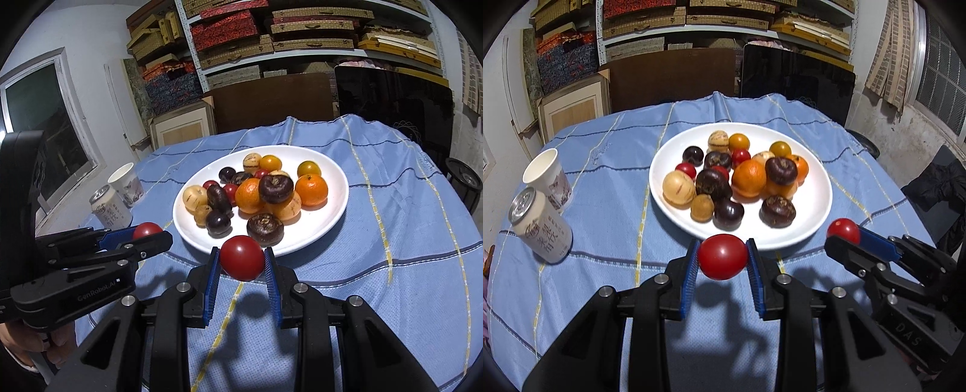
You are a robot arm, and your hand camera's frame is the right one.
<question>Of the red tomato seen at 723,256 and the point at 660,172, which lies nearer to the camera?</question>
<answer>The red tomato seen at 723,256.</answer>
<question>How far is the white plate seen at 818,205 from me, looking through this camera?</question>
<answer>22.3 centimeters.</answer>
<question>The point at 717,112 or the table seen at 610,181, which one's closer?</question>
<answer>The table seen at 610,181.</answer>
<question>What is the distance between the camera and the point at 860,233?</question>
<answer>11.7 centimeters.</answer>
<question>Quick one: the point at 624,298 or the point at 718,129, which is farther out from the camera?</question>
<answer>The point at 718,129.</answer>
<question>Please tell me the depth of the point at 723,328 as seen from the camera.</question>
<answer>14.3 centimeters.</answer>
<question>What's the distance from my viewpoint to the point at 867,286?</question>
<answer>8.1 centimeters.</answer>
